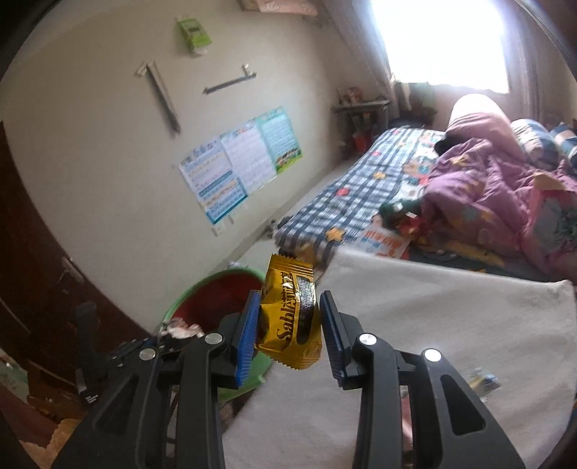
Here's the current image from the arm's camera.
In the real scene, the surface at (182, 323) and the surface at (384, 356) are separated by 27 centimeters, point to point.
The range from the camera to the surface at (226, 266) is 185 centimeters.
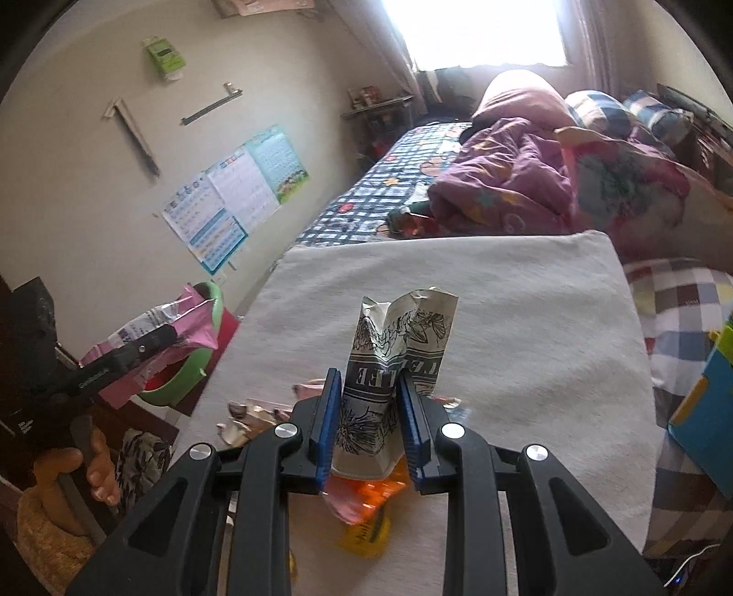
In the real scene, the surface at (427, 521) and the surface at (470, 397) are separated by 12 centimeters, point to point.
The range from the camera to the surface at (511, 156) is 87 centimeters.
